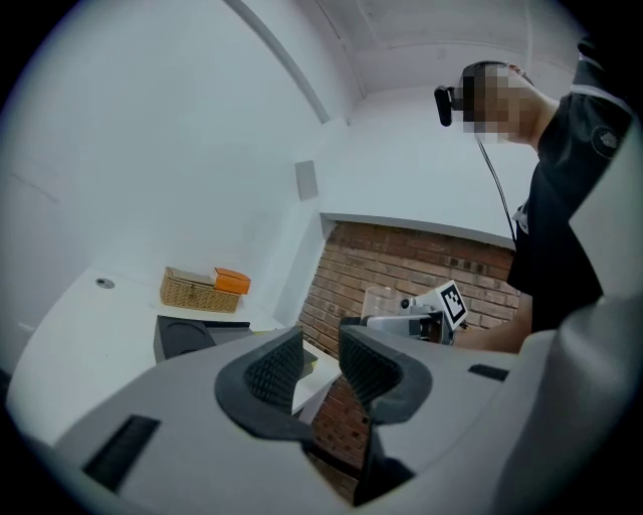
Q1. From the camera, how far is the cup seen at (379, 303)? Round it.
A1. 0.21m

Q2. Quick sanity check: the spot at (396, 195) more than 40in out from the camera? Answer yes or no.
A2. no

